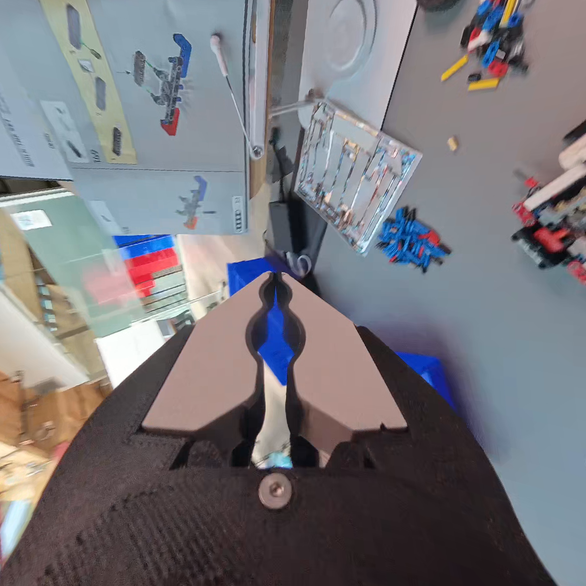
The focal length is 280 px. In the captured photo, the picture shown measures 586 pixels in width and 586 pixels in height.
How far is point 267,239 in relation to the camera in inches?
27.35

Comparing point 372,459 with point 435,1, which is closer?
point 372,459

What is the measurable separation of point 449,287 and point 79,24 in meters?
0.436

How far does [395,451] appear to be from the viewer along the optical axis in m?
0.061

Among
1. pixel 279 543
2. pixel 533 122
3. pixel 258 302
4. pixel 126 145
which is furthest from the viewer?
pixel 126 145

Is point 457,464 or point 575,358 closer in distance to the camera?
point 457,464

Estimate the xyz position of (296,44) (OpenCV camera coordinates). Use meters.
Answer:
(0.003, -0.362, 0.421)

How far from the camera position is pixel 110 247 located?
13.188 feet

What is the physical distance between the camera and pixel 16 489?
13.456 ft

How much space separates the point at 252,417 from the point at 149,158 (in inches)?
12.50

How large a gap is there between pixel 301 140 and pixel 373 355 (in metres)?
0.480

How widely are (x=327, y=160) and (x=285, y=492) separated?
0.466 meters

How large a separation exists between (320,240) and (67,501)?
513 mm

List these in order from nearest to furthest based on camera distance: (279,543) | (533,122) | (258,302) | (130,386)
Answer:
(279,543), (130,386), (258,302), (533,122)

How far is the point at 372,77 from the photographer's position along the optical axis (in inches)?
13.52

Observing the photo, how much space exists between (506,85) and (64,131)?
40.5cm

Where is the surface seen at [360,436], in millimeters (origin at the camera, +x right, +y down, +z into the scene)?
(15, 33, 63)

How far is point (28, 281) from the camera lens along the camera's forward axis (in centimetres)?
360.0

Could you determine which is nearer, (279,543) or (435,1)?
(279,543)

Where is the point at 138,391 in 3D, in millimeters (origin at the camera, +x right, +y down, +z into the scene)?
(-41, 26, 70)

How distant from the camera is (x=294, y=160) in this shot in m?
0.511

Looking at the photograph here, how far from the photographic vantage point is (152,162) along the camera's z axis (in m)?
0.295

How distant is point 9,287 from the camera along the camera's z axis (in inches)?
136.81
